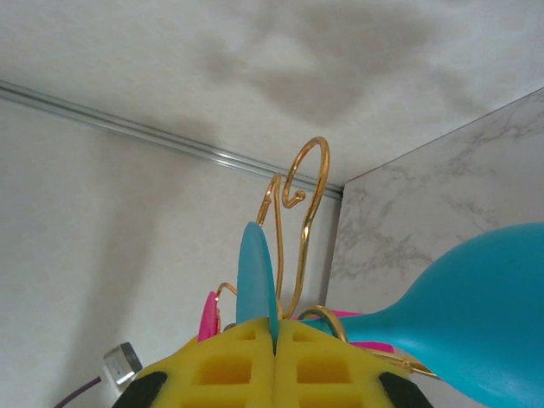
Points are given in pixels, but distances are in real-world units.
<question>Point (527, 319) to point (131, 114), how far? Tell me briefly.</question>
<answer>They're about 81.5 cm apart.</answer>
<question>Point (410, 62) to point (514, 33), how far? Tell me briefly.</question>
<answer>They're about 11.0 cm apart.</answer>
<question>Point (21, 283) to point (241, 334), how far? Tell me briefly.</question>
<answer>They're about 82.9 cm apart.</answer>
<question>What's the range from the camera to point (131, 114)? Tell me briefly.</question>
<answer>That's 77.3 cm.</answer>
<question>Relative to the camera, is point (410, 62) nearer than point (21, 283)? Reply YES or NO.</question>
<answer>YES.</answer>
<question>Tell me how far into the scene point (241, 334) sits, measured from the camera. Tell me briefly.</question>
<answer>Roughly 8.0 cm.</answer>
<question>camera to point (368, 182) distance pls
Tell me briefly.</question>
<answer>Somewhere near 80.1 cm.</answer>
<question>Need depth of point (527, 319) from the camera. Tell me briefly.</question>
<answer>The depth is 10.4 cm.</answer>
